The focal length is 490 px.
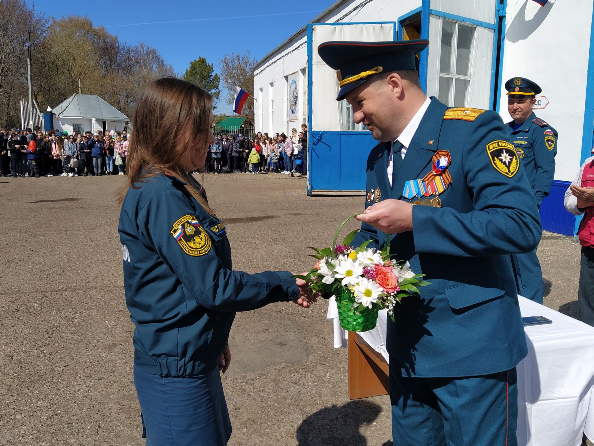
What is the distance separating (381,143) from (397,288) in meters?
0.74

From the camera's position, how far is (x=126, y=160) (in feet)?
6.31

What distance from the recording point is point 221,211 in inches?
413

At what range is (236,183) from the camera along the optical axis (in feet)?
55.5

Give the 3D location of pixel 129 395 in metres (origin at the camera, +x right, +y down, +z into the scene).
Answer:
(-1.17, 1.20, 3.42)

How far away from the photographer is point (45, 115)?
29563 mm

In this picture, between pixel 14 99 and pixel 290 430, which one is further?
pixel 14 99

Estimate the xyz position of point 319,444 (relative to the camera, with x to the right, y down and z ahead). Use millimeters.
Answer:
(132, 1306, 2902)

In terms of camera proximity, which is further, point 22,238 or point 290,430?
point 22,238

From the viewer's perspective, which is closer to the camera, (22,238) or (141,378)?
(141,378)

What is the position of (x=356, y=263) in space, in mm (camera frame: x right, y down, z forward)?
(207, 141, 1701)

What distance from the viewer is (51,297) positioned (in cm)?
528

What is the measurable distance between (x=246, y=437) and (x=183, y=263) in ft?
5.83

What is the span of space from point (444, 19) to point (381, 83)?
6.65 meters

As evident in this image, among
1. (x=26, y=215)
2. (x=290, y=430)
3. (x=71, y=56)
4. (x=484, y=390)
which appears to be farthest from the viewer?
(x=71, y=56)

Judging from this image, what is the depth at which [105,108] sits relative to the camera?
125 ft

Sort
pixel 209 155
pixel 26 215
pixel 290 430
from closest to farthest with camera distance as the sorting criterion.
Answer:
pixel 290 430
pixel 26 215
pixel 209 155

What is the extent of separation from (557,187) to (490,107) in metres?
1.90

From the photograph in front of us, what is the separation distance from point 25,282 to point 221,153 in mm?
16766

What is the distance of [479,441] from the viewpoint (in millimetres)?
1724

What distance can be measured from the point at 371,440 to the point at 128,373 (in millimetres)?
1903

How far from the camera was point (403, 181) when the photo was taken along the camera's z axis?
5.79ft

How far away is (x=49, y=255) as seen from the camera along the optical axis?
6.95 metres
